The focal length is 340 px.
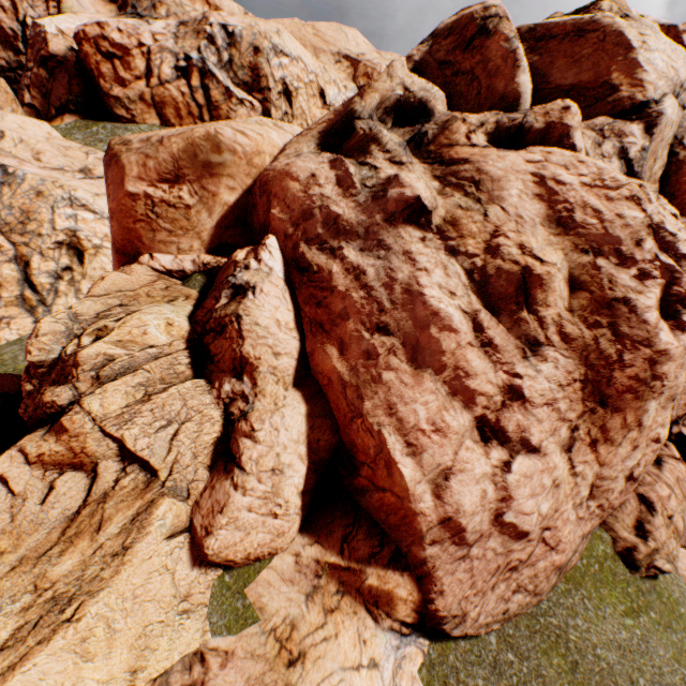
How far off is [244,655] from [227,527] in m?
1.61

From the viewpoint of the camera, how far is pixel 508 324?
5.27m

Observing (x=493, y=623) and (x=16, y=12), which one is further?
(x=16, y=12)

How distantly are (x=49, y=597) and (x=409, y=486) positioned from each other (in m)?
4.98

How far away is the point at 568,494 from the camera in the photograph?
520cm

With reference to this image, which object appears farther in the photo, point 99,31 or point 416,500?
point 99,31

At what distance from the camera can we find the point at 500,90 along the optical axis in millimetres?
7688

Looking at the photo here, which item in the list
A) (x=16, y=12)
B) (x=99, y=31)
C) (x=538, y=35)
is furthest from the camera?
(x=16, y=12)

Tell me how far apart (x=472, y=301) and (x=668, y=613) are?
5.96 meters

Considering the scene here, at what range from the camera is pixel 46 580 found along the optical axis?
4637 mm

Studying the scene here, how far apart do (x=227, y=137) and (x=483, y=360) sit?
645 centimetres

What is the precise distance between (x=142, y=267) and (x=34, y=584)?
17.7 feet

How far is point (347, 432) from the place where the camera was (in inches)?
222

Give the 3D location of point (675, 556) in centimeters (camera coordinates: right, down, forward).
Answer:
(576, 370, 593)

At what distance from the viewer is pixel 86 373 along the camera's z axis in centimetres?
552

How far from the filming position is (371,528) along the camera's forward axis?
536cm

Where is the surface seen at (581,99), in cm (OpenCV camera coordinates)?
(555, -567, 798)

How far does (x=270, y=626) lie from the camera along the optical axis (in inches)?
194

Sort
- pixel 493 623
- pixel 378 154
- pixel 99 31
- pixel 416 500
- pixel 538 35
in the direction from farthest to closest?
pixel 99 31
pixel 538 35
pixel 378 154
pixel 493 623
pixel 416 500

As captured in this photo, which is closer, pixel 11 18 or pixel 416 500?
pixel 416 500

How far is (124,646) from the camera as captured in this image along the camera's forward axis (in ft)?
14.6

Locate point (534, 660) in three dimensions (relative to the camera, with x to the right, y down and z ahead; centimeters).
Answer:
(278, 461, 498)

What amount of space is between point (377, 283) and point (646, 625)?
683 cm
